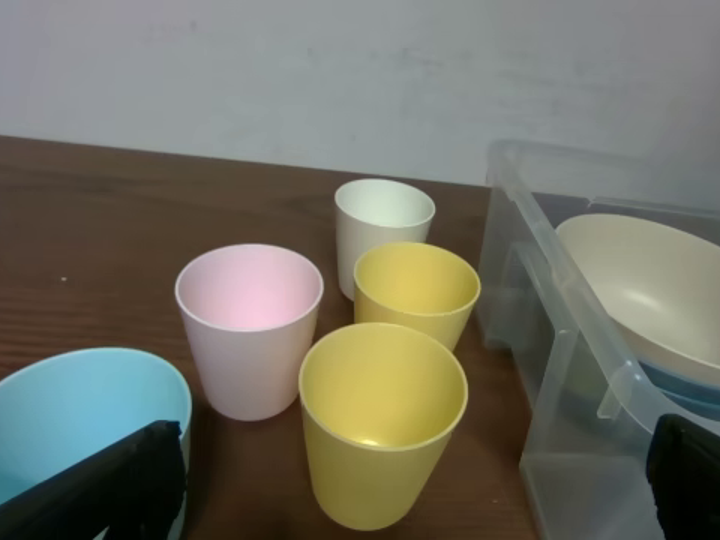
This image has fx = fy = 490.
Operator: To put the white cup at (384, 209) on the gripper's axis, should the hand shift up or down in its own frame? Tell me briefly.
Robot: Shift down.
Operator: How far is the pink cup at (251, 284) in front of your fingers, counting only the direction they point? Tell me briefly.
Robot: 19.0 cm from the fingertips.
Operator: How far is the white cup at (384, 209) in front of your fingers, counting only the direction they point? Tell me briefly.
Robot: 30.9 cm from the fingertips.
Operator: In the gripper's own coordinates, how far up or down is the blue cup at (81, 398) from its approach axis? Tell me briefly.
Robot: Shift 6.9 cm down.
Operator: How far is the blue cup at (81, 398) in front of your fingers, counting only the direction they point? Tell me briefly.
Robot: 9.2 cm from the fingertips.
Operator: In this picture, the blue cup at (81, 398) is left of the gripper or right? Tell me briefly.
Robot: Left!
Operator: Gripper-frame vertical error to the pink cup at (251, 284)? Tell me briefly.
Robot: Shift 6.5 cm down.
